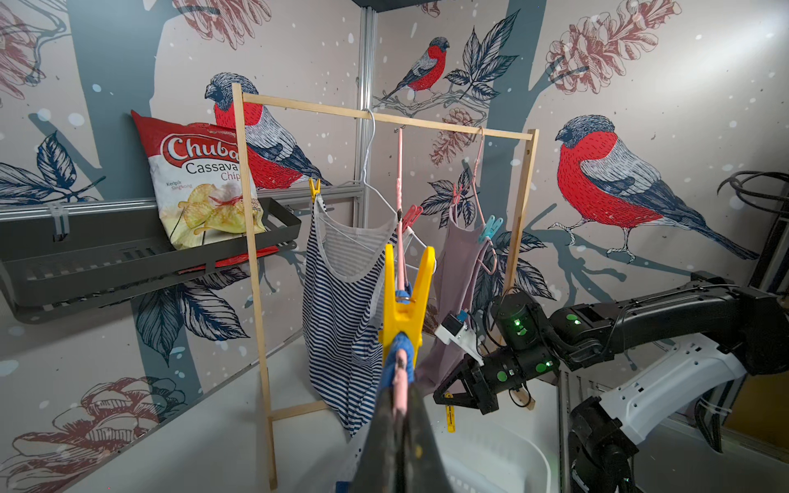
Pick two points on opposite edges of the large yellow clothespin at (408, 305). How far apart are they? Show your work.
Real size ≈ 1.7 cm
Opposite edges: (383, 303), (426, 307)
Size in the image = √((426 − 383)² + (307 − 303)²) = 43 px
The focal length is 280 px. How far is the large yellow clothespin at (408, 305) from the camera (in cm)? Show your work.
Distance from the camera = focal length × real size ÷ size in the image = 280 × 1.7 ÷ 43 = 11.1 cm
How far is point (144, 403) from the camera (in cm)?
56.3
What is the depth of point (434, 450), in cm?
6.7
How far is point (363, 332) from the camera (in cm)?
56.1
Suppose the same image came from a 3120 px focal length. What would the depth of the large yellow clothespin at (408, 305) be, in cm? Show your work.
Distance from the camera = focal length × real size ÷ size in the image = 3120 × 1.7 ÷ 43 = 123.3 cm
